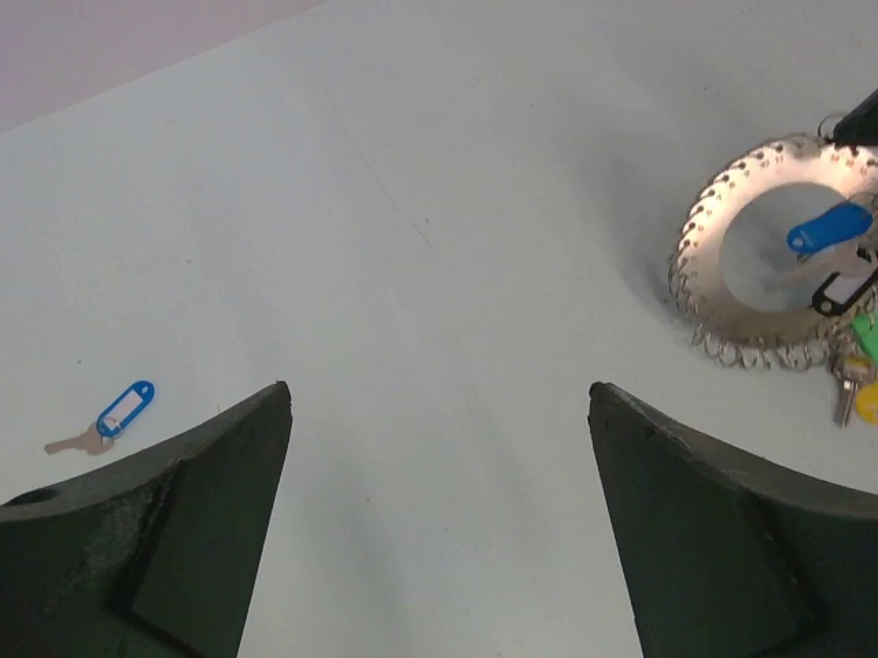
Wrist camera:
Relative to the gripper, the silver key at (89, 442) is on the left.
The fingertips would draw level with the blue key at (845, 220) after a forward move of one hundred seventy-seven millimetres.
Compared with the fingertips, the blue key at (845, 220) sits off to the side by two hundred forty-eight millimetres to the right.
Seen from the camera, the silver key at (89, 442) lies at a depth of three hundred ninety-five millimetres.
